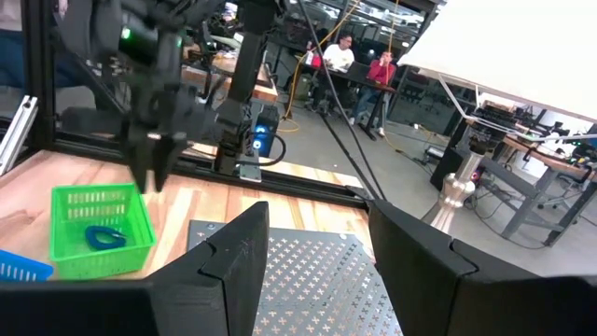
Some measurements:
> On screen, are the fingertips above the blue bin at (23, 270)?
yes
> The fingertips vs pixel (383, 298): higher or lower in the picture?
higher
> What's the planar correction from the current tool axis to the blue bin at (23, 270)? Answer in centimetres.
29.4 cm left / 15.6 cm down
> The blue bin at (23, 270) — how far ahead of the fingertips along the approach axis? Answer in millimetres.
159 mm
